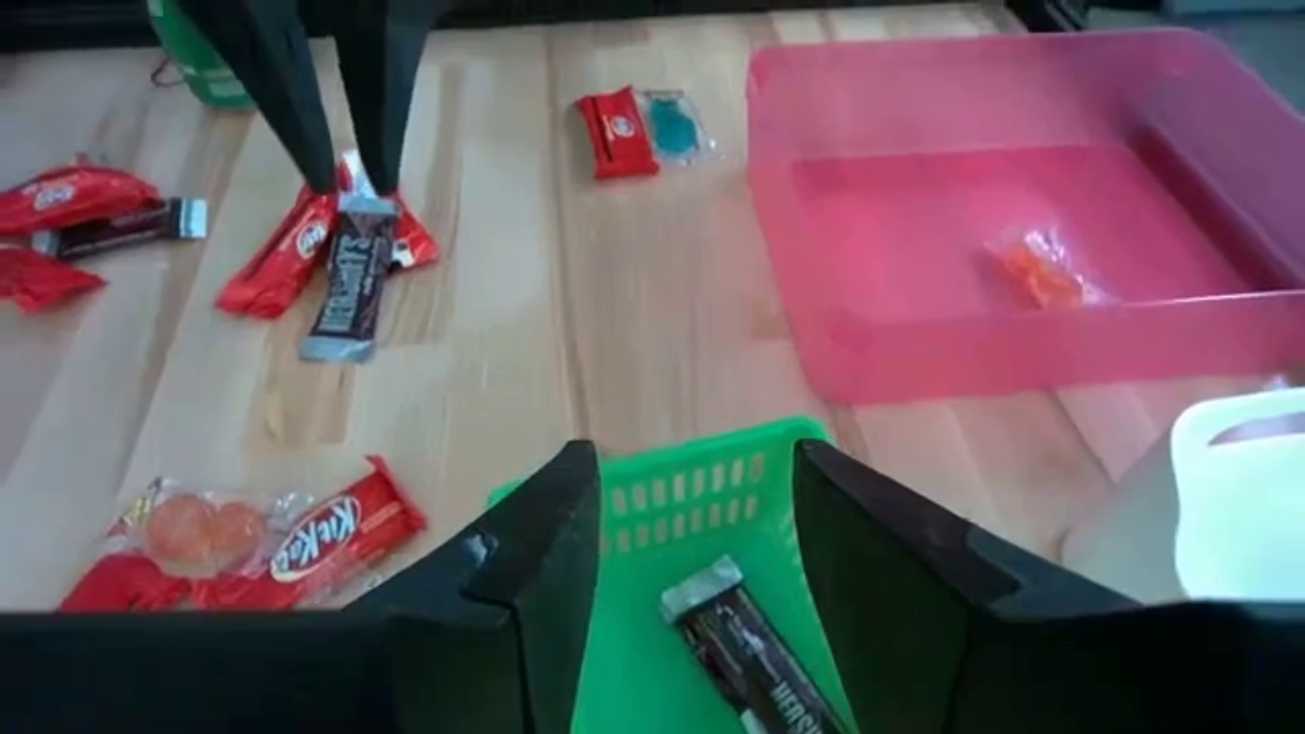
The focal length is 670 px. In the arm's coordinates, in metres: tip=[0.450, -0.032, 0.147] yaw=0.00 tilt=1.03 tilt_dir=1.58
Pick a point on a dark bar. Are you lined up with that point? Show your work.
Dark bar: at (739, 637)
Going straight down, the gripper lands at: (683, 689)
Error right in the image: about 0.019 m
Error up in the image: about 0.015 m
Image right, in the arm's axes = (cos(yaw), sin(yaw)) = (cos(0.00), sin(0.00)) = (1.000, 0.000)
Image up, in the arm's axes = (-sin(yaw), cos(yaw)) = (0.000, 1.000)
Move = error right * image right + error up * image up = 0.019 * (1.000, 0.000) + 0.015 * (0.000, 1.000) = (0.019, 0.015) m
Target = tip + move = (0.450, -0.032) + (0.019, 0.015) = (0.469, -0.017) m
Length of the move = sqrt(0.019^2 + 0.015^2) = 0.024 m
Lined up (within 0.02 m)? 0.024 >= 0.02, so no
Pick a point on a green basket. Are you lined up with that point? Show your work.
Green basket: at (657, 506)
Going straight down, the gripper lands at: (683, 689)
Error right in the image: about -0.009 m
Error up in the image: about 0.051 m
Image right, in the arm's axes = (cos(yaw), sin(yaw)) = (cos(0.00), sin(0.00)) = (1.000, 0.000)
Image up, in the arm's axes = (-sin(yaw), cos(yaw)) = (0.000, 1.000)
Move = error right * image right + error up * image up = -0.009 * (1.000, 0.000) + 0.051 * (0.000, 1.000) = (-0.009, 0.051) m
Target = tip + move = (0.450, -0.032) + (-0.009, 0.051) = (0.441, 0.019) m
Length of the move = sqrt((-0.009)^2 + 0.051^2) = 0.052 m
Lined up (within 0.02 m)? 0.052 >= 0.02, so no
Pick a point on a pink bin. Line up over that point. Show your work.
Pink bin: at (979, 227)
Going straight down, the gripper lands at: (683, 689)
Error right in the image: about 0.167 m
Error up in the image: about 0.230 m
Image right, in the arm's axes = (cos(yaw), sin(yaw)) = (cos(0.00), sin(0.00)) = (1.000, 0.000)
Image up, in the arm's axes = (-sin(yaw), cos(yaw)) = (0.000, 1.000)
Move = error right * image right + error up * image up = 0.167 * (1.000, 0.000) + 0.230 * (0.000, 1.000) = (0.167, 0.230) m
Target = tip + move = (0.450, -0.032) + (0.167, 0.230) = (0.617, 0.198) m
Length of the move = sqrt(0.167^2 + 0.230^2) = 0.284 m
Lined up to begin with (within 0.02 m)? 0.284 >= 0.02, so no
